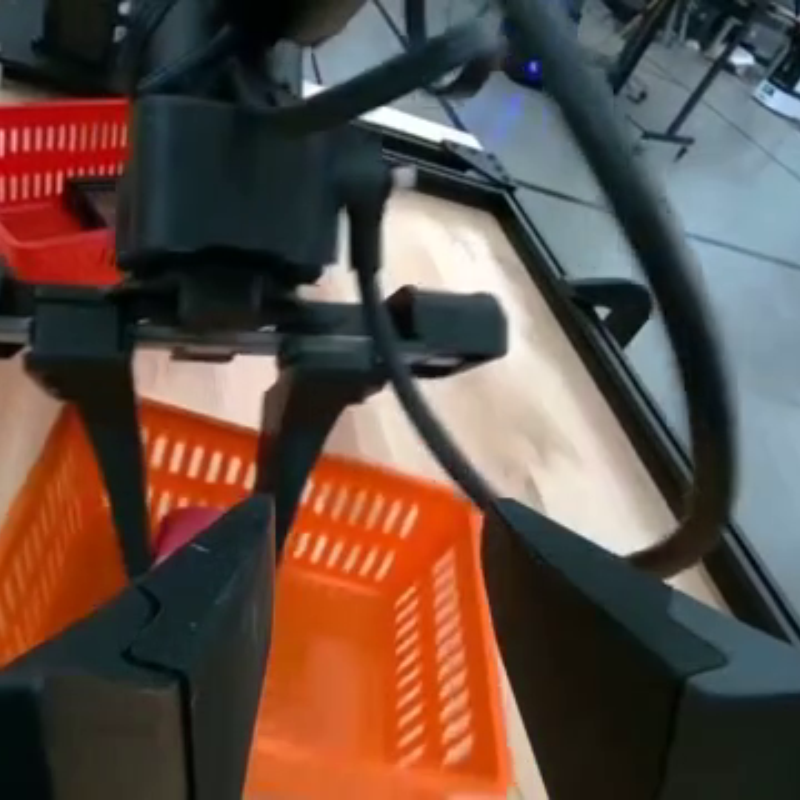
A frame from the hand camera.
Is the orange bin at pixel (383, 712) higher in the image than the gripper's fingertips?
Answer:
No.
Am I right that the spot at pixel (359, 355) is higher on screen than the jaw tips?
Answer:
Yes.
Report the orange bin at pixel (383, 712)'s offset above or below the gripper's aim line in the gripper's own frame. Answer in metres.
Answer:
The gripper should go 0.140 m down.
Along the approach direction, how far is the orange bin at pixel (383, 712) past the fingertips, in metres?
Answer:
It's 0.109 m.
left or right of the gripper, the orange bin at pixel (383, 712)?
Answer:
Confirmed: right.
